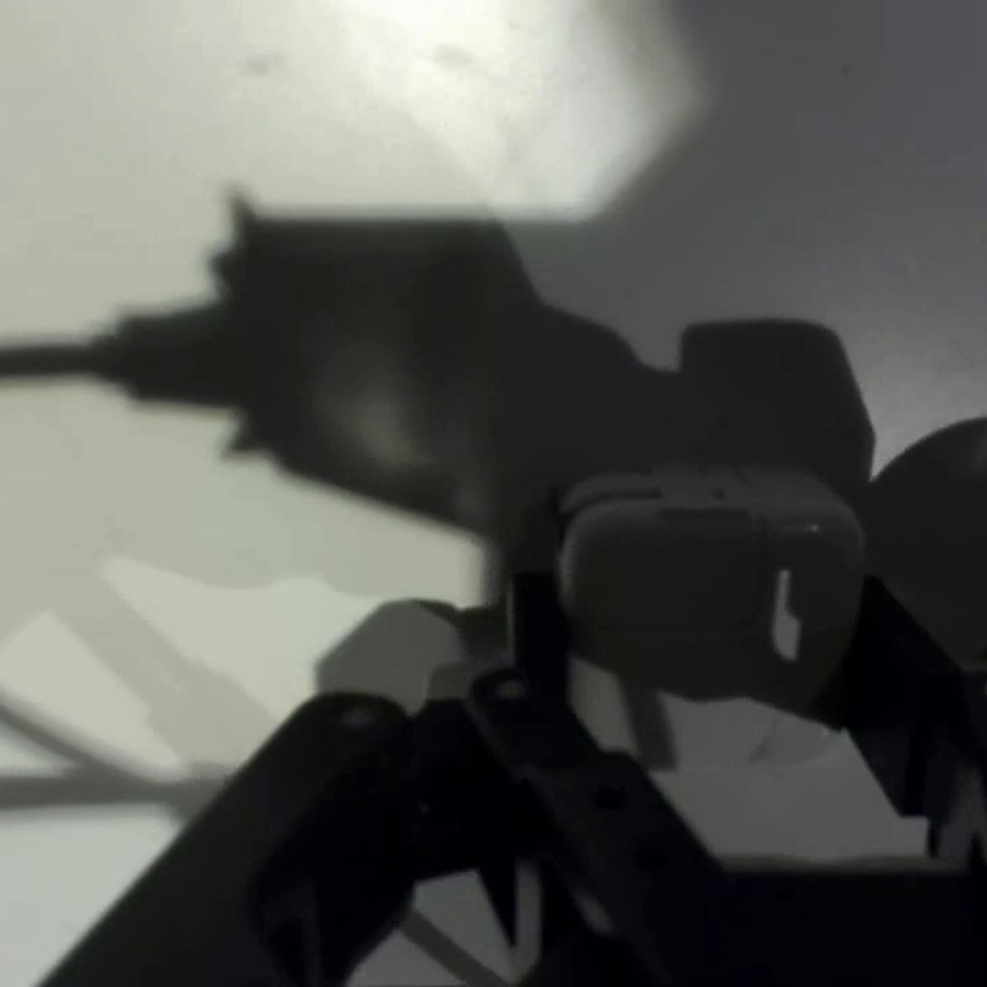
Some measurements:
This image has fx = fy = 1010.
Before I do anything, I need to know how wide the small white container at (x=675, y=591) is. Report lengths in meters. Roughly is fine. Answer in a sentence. The small white container at (x=675, y=591) is roughly 0.04m across.
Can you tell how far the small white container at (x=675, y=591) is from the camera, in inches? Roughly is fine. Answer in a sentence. Seen from the camera, the small white container at (x=675, y=591) lies at a depth of 6in.
